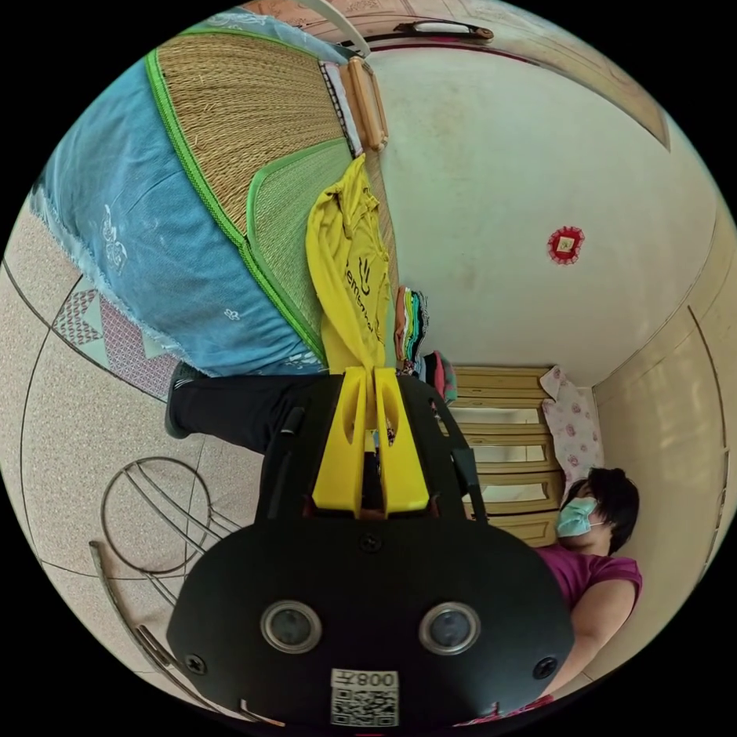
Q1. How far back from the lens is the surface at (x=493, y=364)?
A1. About 236.3 cm.

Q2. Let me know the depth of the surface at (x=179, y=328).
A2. About 34.4 cm.

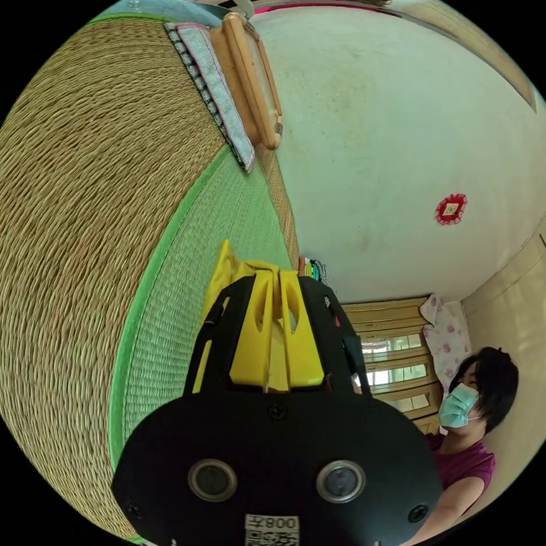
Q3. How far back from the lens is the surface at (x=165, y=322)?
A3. About 16.6 cm.

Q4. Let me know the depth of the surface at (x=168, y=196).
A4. About 17.9 cm.

